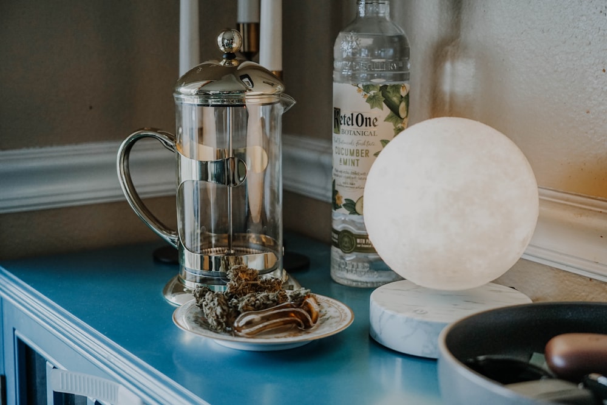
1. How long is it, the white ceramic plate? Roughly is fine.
It's 5 inches long.
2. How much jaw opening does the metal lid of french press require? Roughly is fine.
roughly 3 inches
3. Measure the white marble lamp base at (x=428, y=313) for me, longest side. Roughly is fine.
Somewhere around 5 inches.
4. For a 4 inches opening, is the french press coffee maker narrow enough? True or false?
False
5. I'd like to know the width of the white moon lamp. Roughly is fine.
Approximately 5 inches.
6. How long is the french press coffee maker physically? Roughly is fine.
It's about 9 inches long.
